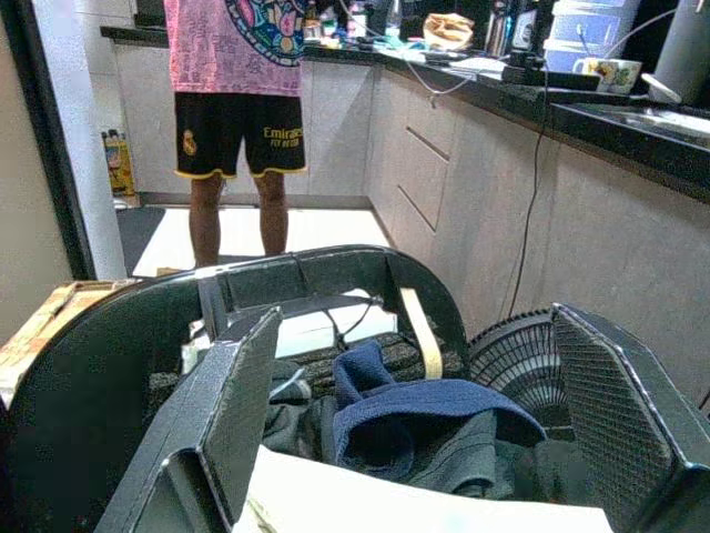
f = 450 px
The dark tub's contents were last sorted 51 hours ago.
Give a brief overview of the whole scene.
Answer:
A gripper with two black jaws is held over a dark tub containing cloth and other items. Behind it is a kitchen with grey cabinets and a cluttered black countertop. A person in a pink shirt and black shorts stands near the cabinets, with their head out of view.
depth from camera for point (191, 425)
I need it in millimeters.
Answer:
69 mm.
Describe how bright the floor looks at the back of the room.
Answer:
Very bright, almost washed out
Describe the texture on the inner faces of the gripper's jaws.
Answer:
A fine mesh-like grid
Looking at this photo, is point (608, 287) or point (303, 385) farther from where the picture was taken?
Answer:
Point (608, 287).
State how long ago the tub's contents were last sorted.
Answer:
51 hours ago
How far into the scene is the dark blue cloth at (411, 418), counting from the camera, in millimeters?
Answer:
215 mm.
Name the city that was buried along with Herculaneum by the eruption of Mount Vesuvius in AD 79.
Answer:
Pompeii was buried along with Herculaneum by the eruption.
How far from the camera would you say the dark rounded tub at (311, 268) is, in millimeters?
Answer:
400 mm.
